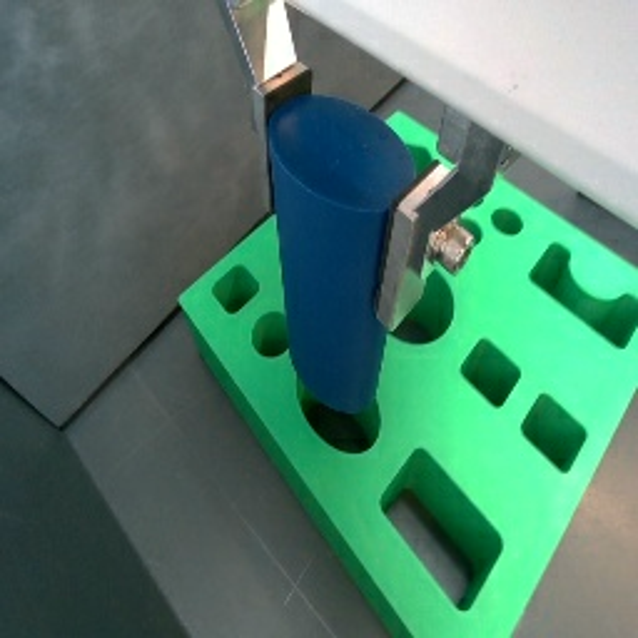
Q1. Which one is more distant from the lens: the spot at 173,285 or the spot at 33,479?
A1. the spot at 173,285

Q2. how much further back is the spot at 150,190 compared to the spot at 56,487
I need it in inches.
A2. approximately 3.2 inches

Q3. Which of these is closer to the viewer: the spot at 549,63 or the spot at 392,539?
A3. the spot at 549,63

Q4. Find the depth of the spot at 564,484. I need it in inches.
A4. approximately 7.7 inches

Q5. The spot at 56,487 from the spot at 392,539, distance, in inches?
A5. approximately 7.5 inches

